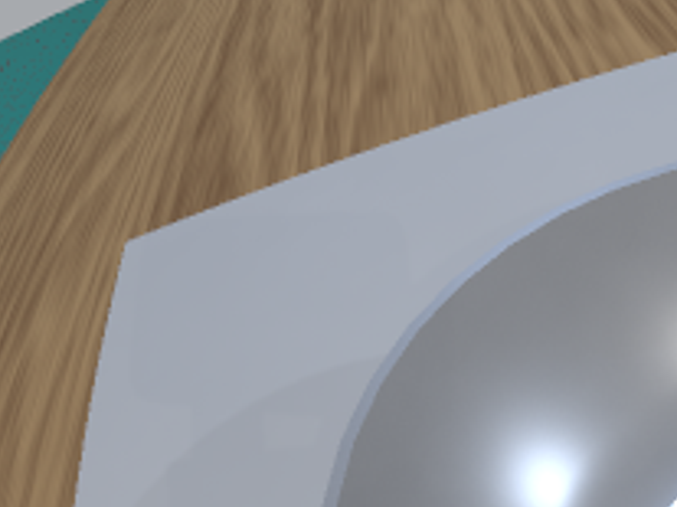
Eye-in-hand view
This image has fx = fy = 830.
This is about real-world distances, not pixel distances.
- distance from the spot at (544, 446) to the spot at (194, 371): 5.5in.
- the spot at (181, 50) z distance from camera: 21.6in.
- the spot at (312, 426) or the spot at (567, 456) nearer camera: The spot at (567, 456).
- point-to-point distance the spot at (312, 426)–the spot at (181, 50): 14.7in.
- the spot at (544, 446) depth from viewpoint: 7.0in.
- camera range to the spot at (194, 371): 11.1in.
